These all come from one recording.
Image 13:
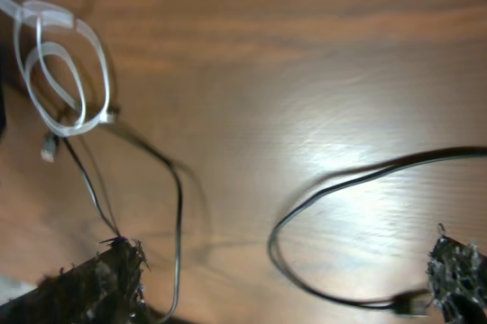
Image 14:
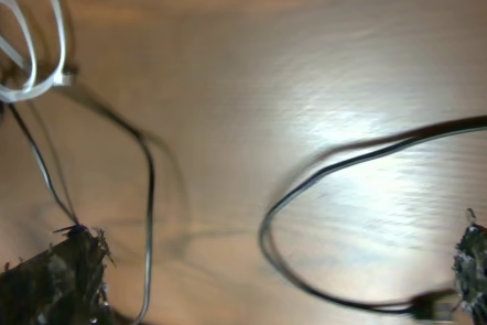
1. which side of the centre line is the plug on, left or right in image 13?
right
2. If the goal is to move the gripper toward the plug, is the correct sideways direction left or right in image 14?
right
